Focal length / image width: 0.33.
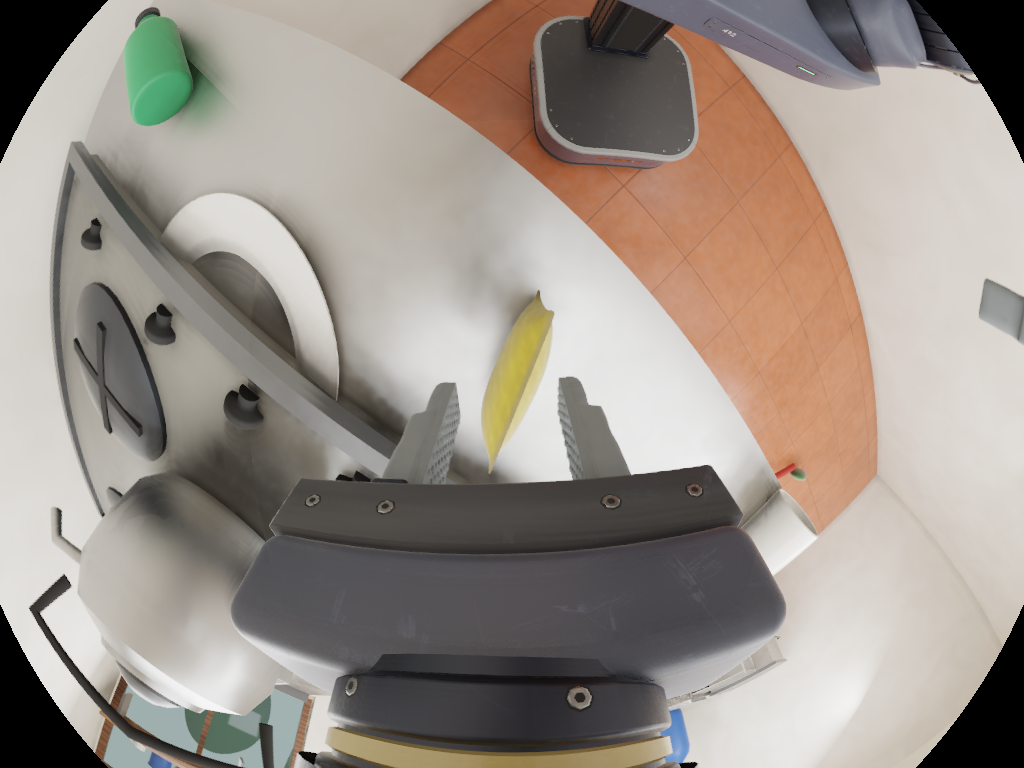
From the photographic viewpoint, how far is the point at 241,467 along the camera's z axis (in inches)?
9.84

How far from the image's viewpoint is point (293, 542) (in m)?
0.06

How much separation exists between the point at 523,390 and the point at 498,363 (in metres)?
0.03

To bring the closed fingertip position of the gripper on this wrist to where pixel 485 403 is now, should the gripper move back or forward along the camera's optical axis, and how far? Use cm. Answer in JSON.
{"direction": "forward", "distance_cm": 5.0}

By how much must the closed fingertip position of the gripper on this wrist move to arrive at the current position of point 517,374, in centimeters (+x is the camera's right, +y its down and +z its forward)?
(0.5, -1.2, 2.6)

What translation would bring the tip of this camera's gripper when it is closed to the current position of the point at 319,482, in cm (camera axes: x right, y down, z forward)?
(-4.9, 2.0, -8.8)

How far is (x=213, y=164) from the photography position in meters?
0.15

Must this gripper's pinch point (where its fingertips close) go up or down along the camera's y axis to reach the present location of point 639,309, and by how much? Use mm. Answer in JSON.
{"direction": "up", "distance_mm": 61}

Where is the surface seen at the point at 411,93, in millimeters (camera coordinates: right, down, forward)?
(-66, -191, 156)

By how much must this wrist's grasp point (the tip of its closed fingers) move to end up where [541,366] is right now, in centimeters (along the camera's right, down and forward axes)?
(1.9, -1.7, 2.8)

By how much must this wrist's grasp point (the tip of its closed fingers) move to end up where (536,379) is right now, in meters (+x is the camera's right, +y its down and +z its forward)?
(0.016, -0.009, 0.031)

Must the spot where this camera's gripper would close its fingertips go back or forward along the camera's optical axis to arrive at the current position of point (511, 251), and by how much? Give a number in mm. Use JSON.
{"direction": "forward", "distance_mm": 46}

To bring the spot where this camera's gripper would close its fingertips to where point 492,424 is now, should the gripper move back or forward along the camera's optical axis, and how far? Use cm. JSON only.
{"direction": "forward", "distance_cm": 4.4}

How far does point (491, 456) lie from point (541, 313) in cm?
9.6

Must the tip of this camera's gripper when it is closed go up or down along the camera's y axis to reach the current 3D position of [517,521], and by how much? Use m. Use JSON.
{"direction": "down", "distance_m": 0.022}

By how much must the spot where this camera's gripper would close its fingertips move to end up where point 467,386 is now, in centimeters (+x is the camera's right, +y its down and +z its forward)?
(-3.2, -0.5, 8.9)

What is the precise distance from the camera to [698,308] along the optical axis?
3.883ft

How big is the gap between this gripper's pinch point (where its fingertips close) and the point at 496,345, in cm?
8.3

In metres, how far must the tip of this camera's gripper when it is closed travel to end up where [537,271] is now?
0.10

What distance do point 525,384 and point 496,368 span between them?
3.1cm
